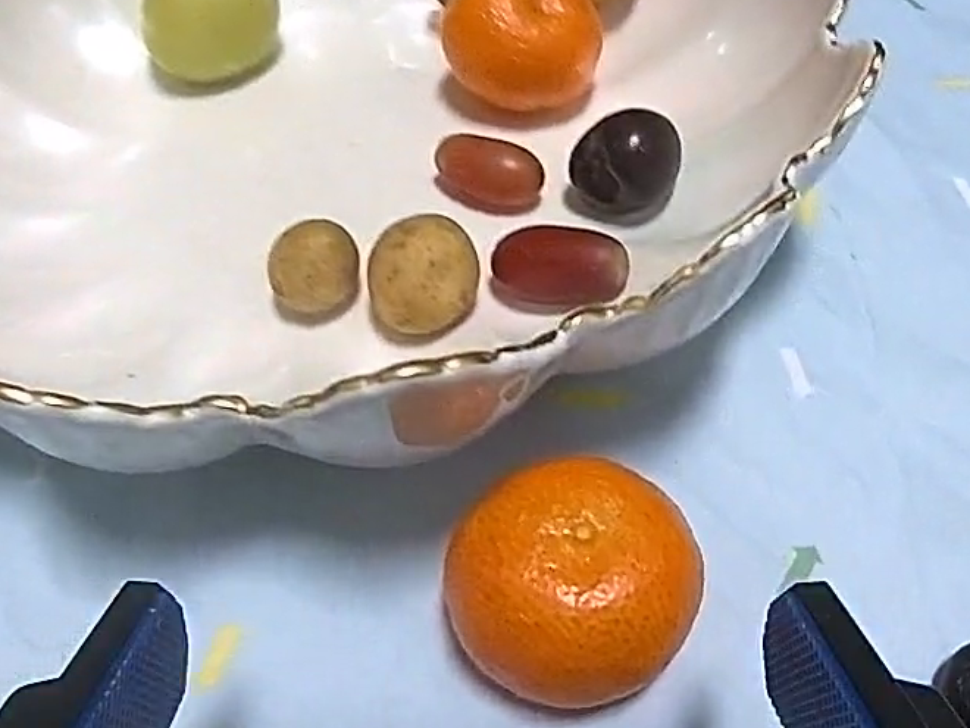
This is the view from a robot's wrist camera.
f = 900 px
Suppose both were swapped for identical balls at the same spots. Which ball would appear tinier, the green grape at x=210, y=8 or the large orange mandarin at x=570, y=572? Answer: the green grape
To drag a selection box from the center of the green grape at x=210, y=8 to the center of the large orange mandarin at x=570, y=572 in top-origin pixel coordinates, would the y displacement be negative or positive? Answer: positive
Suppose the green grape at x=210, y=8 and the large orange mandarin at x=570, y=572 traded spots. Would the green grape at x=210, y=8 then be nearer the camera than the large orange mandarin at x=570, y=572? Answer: yes
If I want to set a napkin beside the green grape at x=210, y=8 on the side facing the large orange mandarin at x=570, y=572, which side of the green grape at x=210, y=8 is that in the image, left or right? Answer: right
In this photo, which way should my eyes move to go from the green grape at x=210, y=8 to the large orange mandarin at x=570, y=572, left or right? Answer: right
